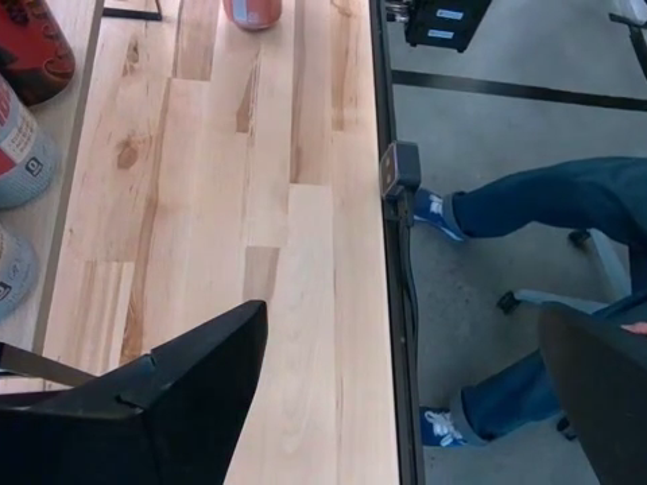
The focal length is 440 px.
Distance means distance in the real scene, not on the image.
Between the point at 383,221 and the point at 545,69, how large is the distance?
5.576 ft

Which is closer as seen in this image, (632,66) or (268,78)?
(268,78)

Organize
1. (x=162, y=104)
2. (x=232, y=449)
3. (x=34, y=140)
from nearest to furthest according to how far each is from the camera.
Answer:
(x=232, y=449) → (x=34, y=140) → (x=162, y=104)

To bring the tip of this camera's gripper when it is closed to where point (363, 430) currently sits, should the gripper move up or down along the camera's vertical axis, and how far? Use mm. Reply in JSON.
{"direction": "down", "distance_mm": 140}

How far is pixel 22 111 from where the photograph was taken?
236mm

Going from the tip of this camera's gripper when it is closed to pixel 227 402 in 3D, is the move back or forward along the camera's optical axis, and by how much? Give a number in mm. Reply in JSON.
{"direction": "back", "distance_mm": 22}

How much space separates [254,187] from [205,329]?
0.364 m

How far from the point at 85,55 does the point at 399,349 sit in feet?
1.085

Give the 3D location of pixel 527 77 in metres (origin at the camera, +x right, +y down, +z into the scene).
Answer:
(0.832, -0.674, 1.700)

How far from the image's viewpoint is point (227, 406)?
8.6 cm

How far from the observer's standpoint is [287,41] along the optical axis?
52.1 centimetres

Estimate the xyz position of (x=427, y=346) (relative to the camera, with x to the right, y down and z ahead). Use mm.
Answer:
(302, 301, 1229)

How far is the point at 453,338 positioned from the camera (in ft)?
4.089

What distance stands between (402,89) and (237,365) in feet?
5.346

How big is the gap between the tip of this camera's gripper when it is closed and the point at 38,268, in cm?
22.0

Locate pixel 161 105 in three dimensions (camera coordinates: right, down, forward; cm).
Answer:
(-16.5, -14.0, 46.6)

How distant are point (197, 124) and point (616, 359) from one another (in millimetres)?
453

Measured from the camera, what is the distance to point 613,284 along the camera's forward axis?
50.07 inches

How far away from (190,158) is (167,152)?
0.022 metres

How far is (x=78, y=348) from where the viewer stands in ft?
1.212

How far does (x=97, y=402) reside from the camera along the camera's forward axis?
0.062 meters

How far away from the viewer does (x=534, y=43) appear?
5.853 feet

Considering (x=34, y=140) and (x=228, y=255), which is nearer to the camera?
(x=34, y=140)

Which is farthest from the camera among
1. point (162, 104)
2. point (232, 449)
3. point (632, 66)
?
point (632, 66)

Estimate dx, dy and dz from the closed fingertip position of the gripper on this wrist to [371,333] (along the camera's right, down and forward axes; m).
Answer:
(0.023, 0.064, 0.292)

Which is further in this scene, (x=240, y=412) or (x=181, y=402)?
(x=240, y=412)

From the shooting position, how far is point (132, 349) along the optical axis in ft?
1.224
